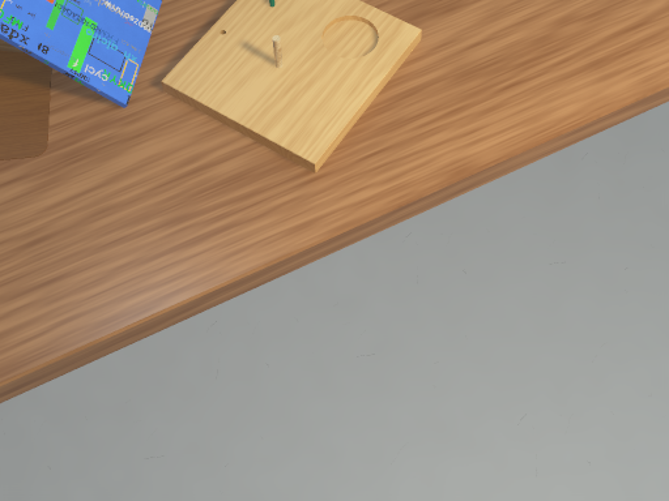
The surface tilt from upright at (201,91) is 90°.
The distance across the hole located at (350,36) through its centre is 4.9 cm.
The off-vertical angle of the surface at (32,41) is 49°.
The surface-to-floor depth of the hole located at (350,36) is 0.6 cm.
